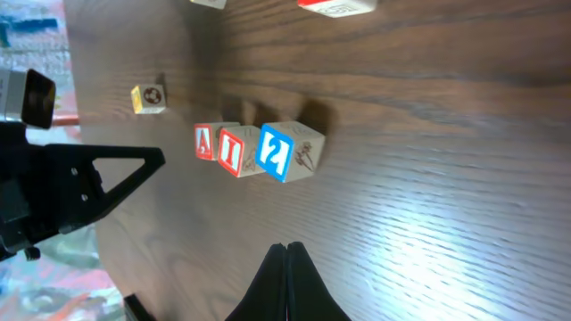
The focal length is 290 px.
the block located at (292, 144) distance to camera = 170 mm
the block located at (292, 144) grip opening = 40 mm
